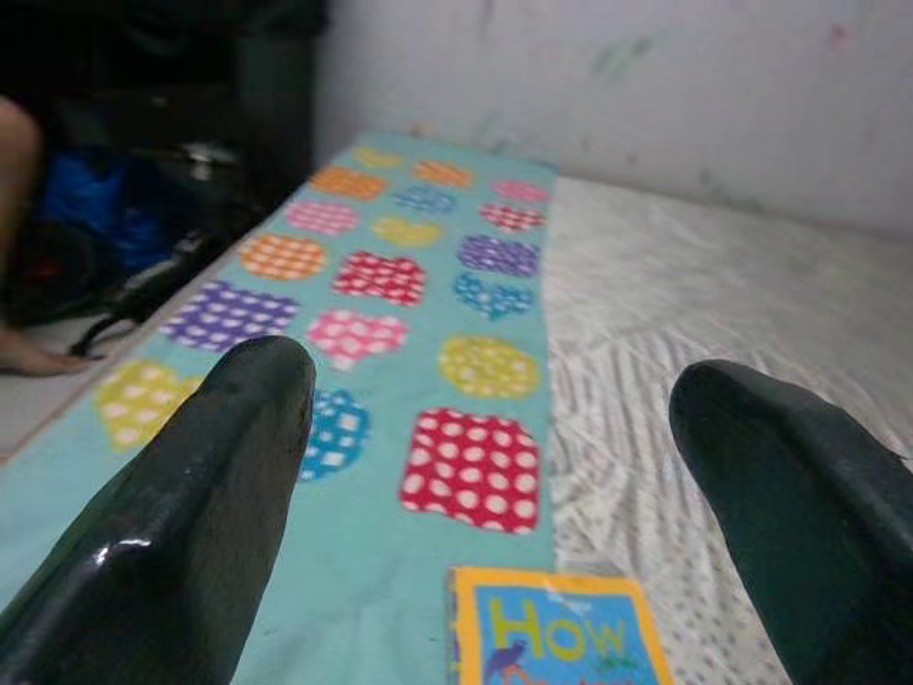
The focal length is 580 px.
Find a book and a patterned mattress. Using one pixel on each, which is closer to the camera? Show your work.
Book: at (528, 627), depth ~ 45.1 cm
Patterned mattress: at (661, 284), depth ~ 101.1 cm
Compare the depths: 45.1 < 101.1
Closer: book
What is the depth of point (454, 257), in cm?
96.6
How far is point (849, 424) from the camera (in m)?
0.07
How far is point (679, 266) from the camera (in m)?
1.09
